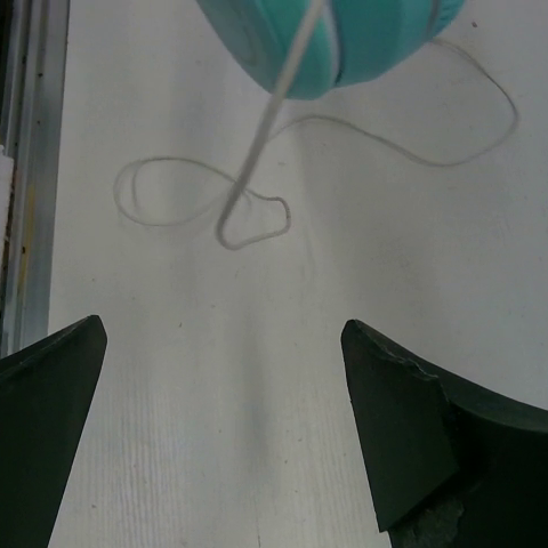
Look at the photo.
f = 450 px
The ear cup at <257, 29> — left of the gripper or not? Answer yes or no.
no
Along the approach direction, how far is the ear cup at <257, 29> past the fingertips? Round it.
0.05 metres
